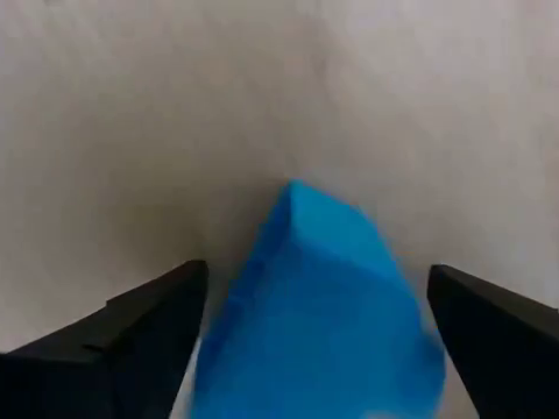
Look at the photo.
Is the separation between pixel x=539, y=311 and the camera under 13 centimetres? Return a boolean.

True

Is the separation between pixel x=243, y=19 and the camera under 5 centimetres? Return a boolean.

False

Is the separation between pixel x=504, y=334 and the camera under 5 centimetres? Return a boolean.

False

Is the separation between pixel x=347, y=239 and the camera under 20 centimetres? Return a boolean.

True

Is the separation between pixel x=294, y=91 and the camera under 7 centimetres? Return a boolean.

False

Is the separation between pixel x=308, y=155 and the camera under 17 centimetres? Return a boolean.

True

